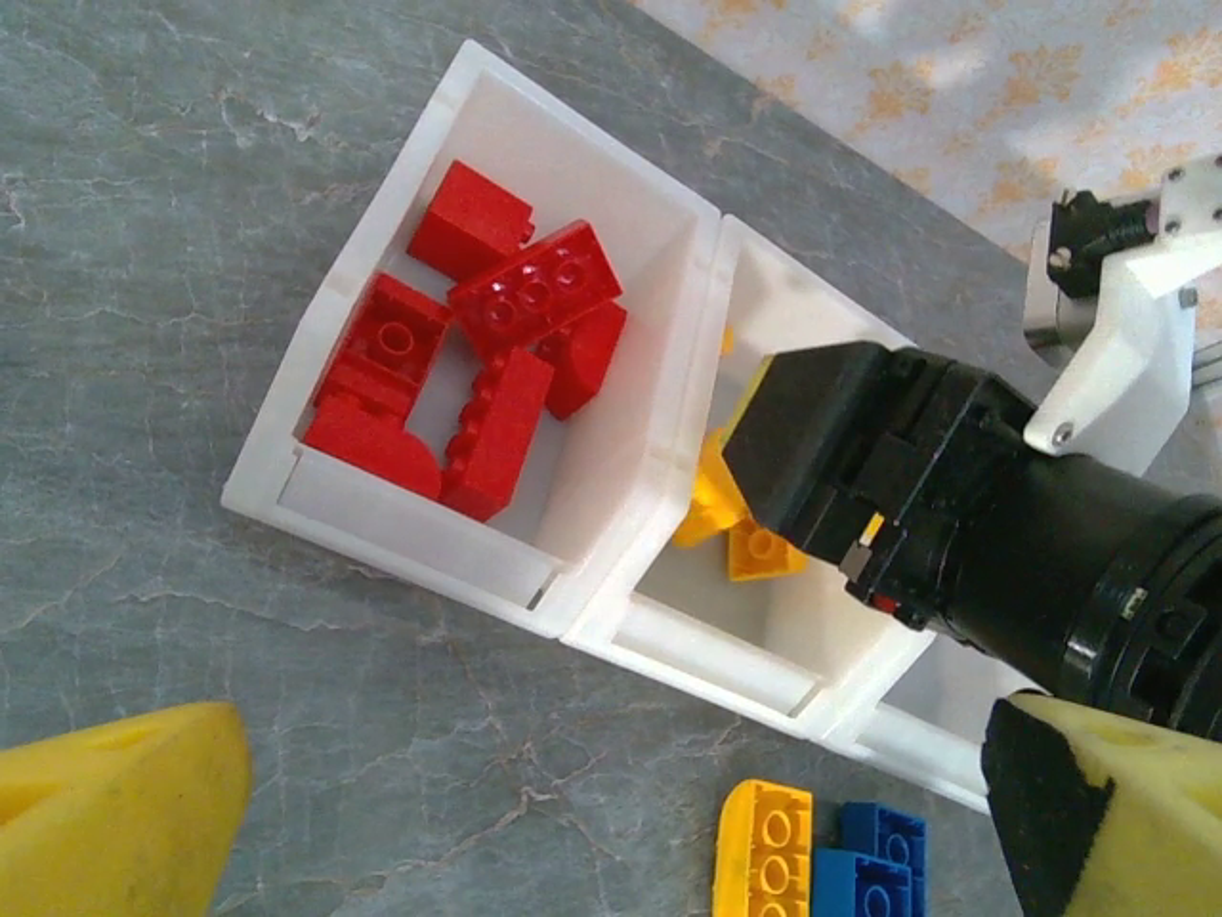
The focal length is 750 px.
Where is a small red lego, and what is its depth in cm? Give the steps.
Pixel: (472, 224)
Opposite edges: (448, 276), (498, 186)
Apparent size = sqrt((498 - 448)^2 + (276 - 186)^2) = 103 px
Real size ≈ 4.3 cm
Distance = focal length * real size / apparent size = 750 * 4.3 / 103 = 31.3 cm
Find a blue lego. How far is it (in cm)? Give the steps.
Pixel: (854, 883)
Opposite edges: (814, 882), (909, 882)
Apparent size = 909 - 814 = 95 px
Real size ≈ 3.8 cm
Distance = focal length * real size / apparent size = 750 * 3.8 / 95 = 30.0 cm
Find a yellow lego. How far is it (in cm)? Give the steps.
Pixel: (760, 879)
Opposite edges: (716, 847), (809, 850)
Apparent size = sqrt((809 - 716)^2 + (850 - 847)^2) = 93 px
Real size ≈ 3.8 cm
Distance = focal length * real size / apparent size = 750 * 3.8 / 93 = 30.6 cm
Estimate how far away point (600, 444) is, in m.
0.286
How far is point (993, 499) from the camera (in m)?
0.185
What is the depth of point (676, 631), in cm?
27.3
